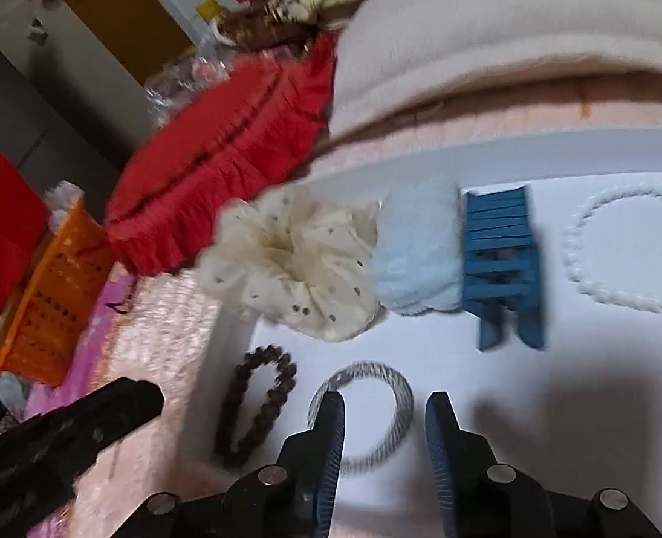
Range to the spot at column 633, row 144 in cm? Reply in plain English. Somewhere near 15.8 centimeters.
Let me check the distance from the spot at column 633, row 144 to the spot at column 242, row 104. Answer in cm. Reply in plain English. That's roughly 32.7 centimeters.
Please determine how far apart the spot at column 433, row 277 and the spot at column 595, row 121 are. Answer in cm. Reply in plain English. ~18.9 centimeters
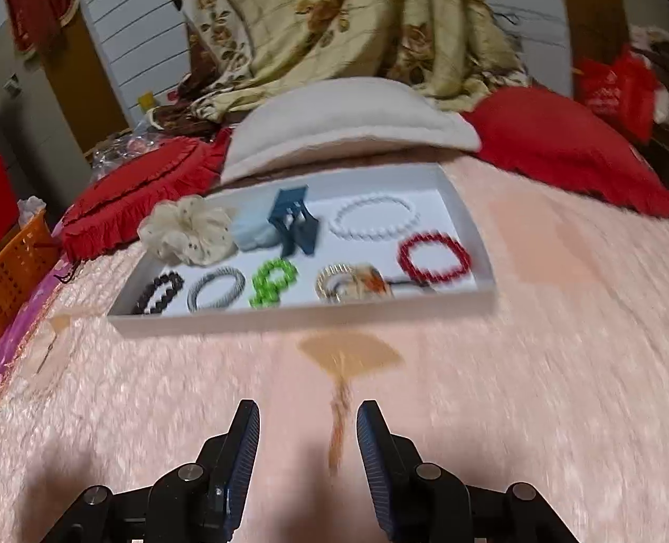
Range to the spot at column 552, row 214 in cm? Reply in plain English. Somewhere near 29.5 centimeters.
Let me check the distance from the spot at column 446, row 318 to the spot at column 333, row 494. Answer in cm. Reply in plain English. That's roughly 14.2 centimeters.
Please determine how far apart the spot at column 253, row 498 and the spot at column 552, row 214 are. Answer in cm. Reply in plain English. ~37.5 centimeters
